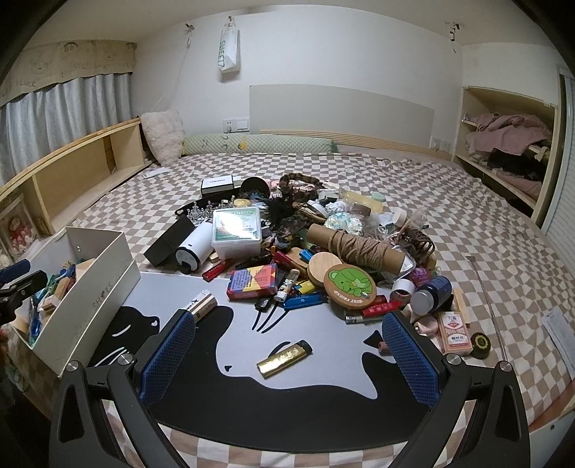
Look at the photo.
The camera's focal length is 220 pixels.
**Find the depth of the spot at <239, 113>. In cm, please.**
114.2

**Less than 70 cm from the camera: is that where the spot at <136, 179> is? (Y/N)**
N

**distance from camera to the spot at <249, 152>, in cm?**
116.3

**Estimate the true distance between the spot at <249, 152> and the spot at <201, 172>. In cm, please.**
35.7

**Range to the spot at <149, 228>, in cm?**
58.2

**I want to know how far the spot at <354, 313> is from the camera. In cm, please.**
34.3

